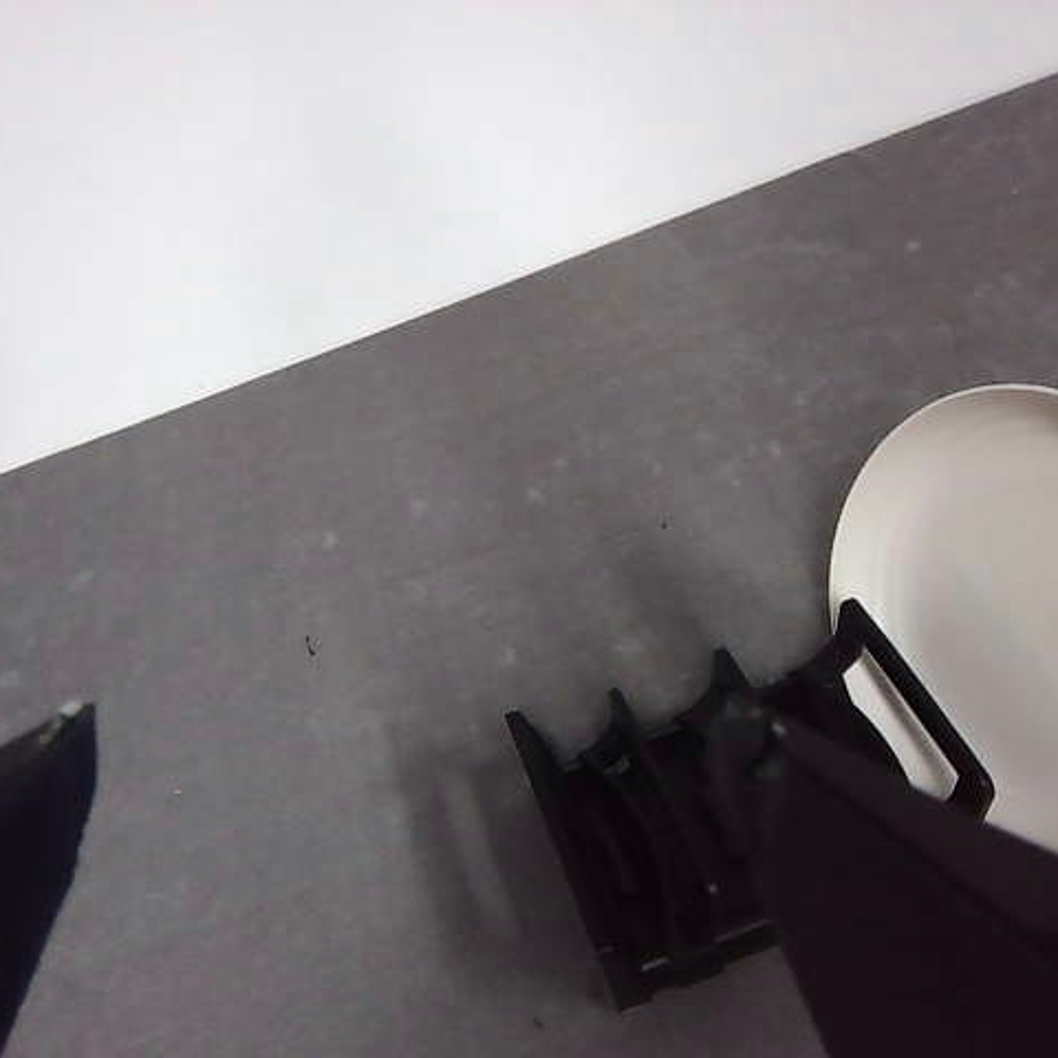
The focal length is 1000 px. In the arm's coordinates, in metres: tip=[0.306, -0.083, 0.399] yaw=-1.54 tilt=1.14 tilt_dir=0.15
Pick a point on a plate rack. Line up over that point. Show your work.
Plate rack: pixel (657, 860)
Going straight down, the gripper lands: below the picture
Offset right in the picture ≈ 0.025 m
Offset up in the picture ≈ 0.142 m
Picture right, in the arm's axes = (cos(yaw), sin(yaw)) = (cos(-1.54), sin(-1.54)) = (0.031, -1.000)
Picture up, in the arm's axes = (-sin(yaw), cos(yaw)) = (1.000, 0.031)
Move = offset right * picture right + offset up * picture up = 0.025 * (0.031, -1.000) + 0.142 * (1.000, 0.031) = (0.143, -0.021) m
Goal = tip + move = (0.306, -0.083) + (0.143, -0.021) = (0.449, -0.104) m
Distance to move = sqrt(0.143^2 + (-0.021)^2) = 0.145 m
Lined up to begin with (within 0.02 m)? 0.145 >= 0.02, so no
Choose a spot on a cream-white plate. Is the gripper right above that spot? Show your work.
Cream-white plate: pixel (979, 576)
Going straight down, the gripper lands: below the picture
Offset right in the picture ≈ 0.192 m
Offset up in the picture ≈ 0.230 m
Picture right, in the arm's axes = (cos(yaw), sin(yaw)) = (cos(-1.54), sin(-1.54)) = (0.031, -1.000)
Picture up, in the arm's axes = (-sin(yaw), cos(yaw)) = (1.000, 0.031)
Move = offset right * picture right + offset up * picture up = 0.192 * (0.031, -1.000) + 0.230 * (1.000, 0.031) = (0.236, -0.185) m
Goal = tip + move = (0.306, -0.083) + (0.236, -0.185) = (0.542, -0.268) m
Distance to move = sqrt(0.236^2 + (-0.185)^2) = 0.300 m
Lined up (within 0.02 m)? 0.300 >= 0.02, so no
